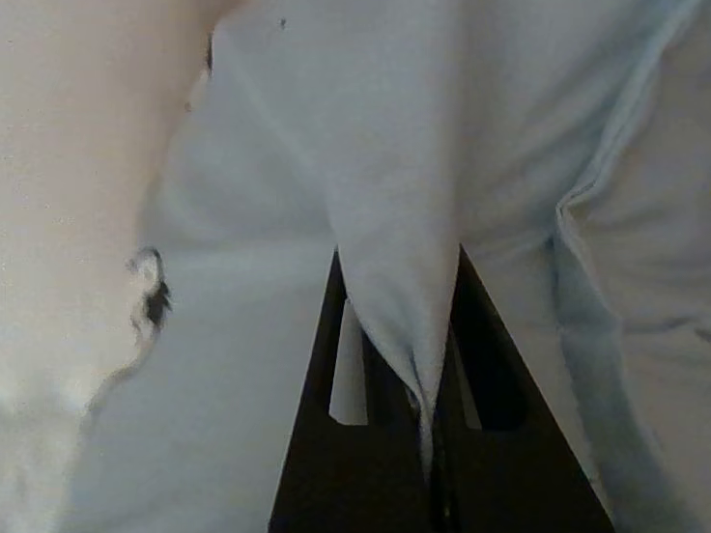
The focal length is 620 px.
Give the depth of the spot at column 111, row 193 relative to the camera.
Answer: About 0.638 m.
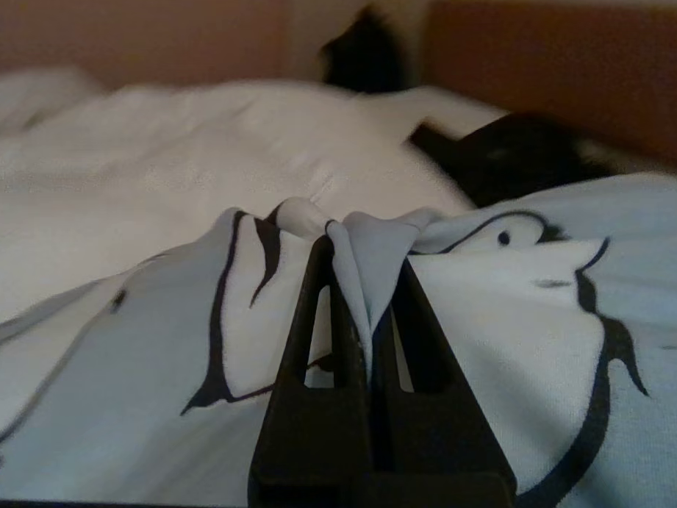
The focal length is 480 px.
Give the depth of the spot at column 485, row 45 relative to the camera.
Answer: About 1.493 m.
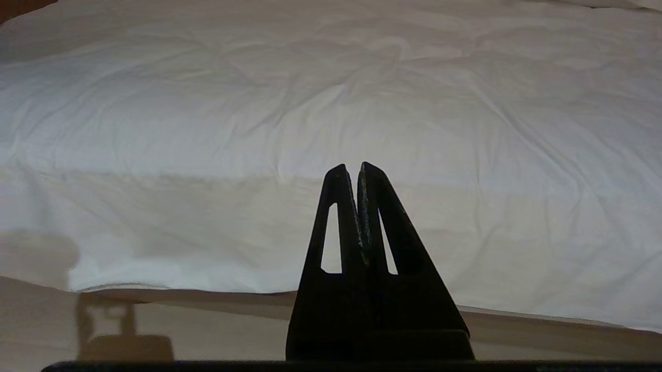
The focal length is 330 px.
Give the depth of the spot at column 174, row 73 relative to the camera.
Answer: About 0.508 m.
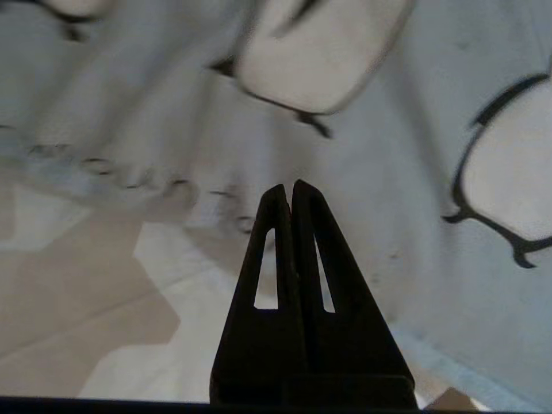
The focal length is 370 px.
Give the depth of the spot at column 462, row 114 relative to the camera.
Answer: About 0.167 m.
